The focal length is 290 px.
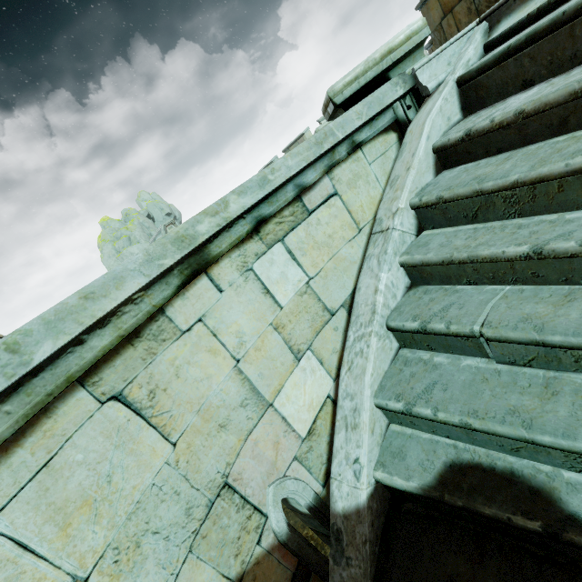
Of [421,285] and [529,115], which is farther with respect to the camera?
[421,285]

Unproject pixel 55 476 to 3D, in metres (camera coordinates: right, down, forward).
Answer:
(-0.96, 0.76, 1.18)

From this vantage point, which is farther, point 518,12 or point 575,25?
point 518,12

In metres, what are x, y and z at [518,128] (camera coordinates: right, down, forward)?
(1.41, -1.01, 1.81)

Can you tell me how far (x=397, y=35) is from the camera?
2410 mm

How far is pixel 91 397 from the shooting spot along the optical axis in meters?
1.35

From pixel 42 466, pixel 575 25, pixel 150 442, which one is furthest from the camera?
pixel 575 25

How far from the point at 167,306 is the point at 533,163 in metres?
2.23

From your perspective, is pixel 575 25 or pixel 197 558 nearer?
pixel 197 558

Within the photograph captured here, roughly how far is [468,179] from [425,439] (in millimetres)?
1768

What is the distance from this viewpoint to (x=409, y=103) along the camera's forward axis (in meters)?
2.65

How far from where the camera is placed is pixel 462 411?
162 cm

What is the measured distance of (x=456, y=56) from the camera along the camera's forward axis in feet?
7.93

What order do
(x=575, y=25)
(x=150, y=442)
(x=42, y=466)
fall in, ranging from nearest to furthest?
1. (x=42, y=466)
2. (x=150, y=442)
3. (x=575, y=25)

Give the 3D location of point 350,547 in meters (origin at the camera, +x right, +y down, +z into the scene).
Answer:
(0.36, 1.57, 1.78)

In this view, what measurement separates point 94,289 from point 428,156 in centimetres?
252

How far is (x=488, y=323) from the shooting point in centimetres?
165

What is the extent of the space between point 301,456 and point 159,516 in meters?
1.01

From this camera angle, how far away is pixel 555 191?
1573 millimetres

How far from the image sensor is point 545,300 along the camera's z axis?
5.04ft

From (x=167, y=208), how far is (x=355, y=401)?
215 ft

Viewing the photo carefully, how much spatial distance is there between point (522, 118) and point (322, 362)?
2081 mm

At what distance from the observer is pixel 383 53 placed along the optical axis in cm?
245
